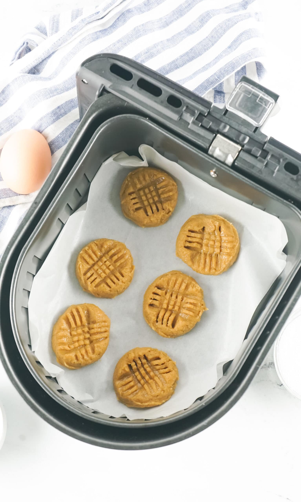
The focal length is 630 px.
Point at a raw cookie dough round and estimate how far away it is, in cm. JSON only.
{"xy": [80, 336], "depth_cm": 55.7}
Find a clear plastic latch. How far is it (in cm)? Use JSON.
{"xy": [250, 103], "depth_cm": 47.1}
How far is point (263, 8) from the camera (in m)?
0.665
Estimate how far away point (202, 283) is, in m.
0.588
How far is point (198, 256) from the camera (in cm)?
58.4
